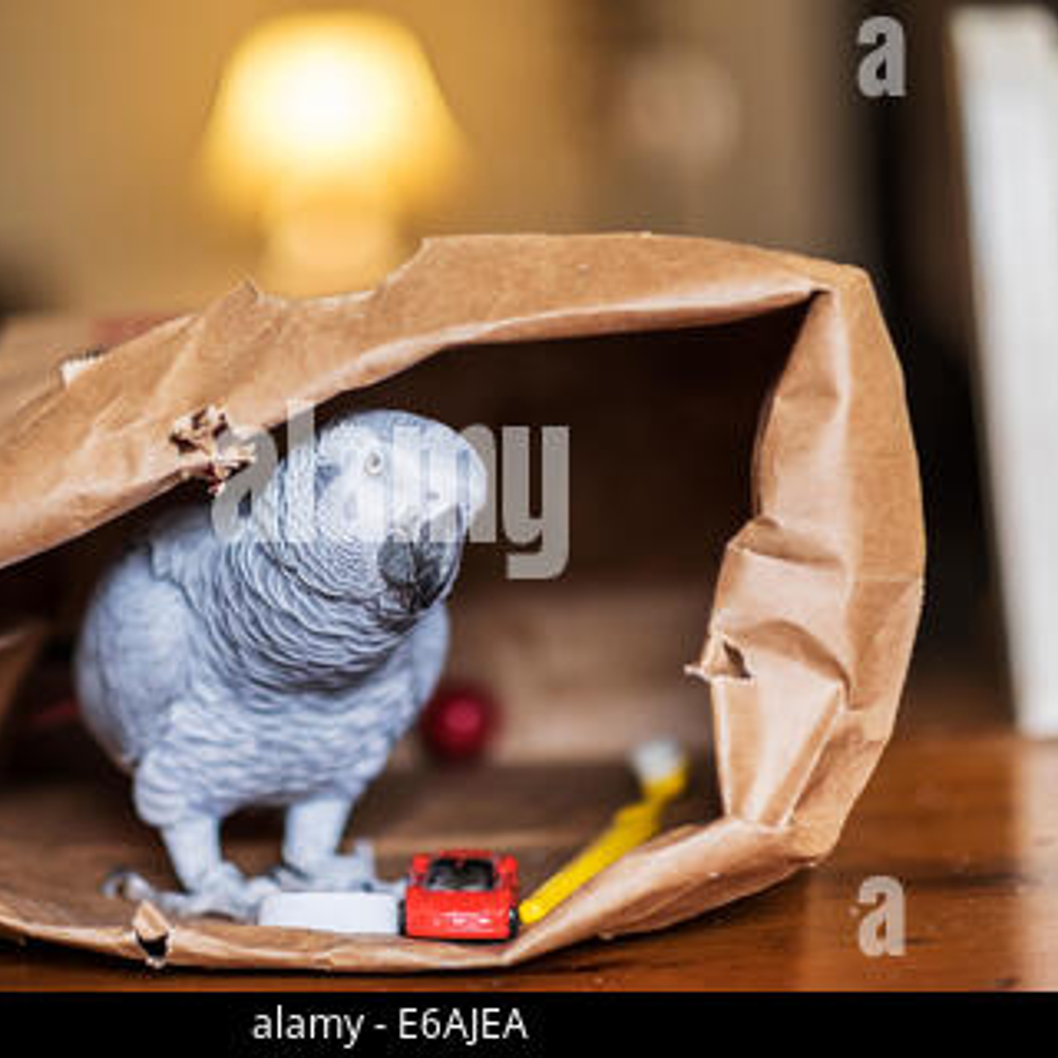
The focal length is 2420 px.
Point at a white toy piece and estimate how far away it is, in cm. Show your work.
Pixel: (332, 910)
Edge pixels: (259, 910), (398, 914)
Apparent span = √((398 − 259)² + (914 − 910)²) = 139 px
True span ≈ 5.2 cm
Depth = focal length × true span ÷ apparent span = 2420 × 5.2 ÷ 139 = 90.5 cm
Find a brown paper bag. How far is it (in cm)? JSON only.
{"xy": [123, 454], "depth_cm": 87.3}
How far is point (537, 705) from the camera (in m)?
1.212
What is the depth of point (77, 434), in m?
0.880
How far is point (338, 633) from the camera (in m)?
0.924
